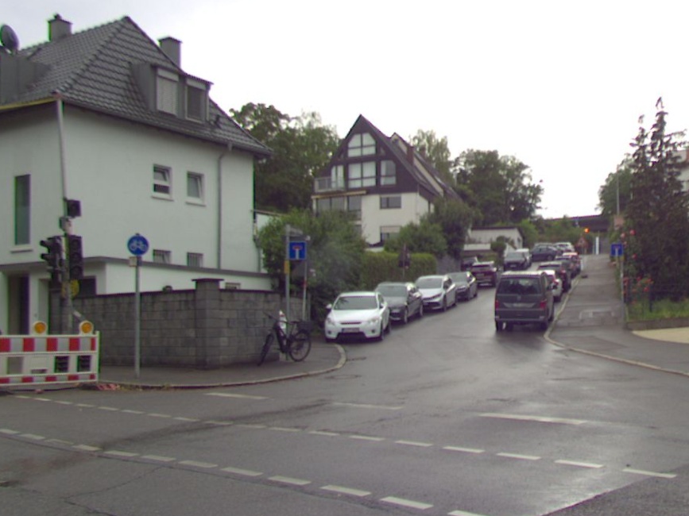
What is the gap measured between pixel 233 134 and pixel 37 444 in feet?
75.2

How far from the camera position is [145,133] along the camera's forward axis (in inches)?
1131

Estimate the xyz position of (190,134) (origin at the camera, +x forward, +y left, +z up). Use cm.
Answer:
(2967, 531, 424)

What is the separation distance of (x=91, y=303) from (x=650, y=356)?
13.8 m

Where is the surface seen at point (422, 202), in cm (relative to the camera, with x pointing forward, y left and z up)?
(7119, -713, 488)

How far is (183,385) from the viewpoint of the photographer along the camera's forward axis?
16.0 metres

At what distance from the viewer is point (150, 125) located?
28.3m

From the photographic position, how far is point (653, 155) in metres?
31.1

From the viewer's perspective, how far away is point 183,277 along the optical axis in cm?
2525

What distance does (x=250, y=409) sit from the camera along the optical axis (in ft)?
40.1

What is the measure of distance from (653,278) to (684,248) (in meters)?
1.78

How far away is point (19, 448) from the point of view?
9.81 metres

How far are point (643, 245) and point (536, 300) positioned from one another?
6310 millimetres

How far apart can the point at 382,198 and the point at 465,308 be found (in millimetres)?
32390

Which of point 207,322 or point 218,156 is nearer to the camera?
point 207,322

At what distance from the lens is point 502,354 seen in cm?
2055

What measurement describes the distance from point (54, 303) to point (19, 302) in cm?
615

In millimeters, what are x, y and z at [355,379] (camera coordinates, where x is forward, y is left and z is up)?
(16521, -273, -2440)

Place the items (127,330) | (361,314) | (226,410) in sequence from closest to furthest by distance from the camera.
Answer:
(226,410) → (127,330) → (361,314)

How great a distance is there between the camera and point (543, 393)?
488 inches

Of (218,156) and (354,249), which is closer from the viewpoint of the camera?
(354,249)

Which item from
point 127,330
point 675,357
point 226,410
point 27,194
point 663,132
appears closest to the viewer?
point 226,410

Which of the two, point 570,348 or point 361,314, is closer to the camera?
point 570,348
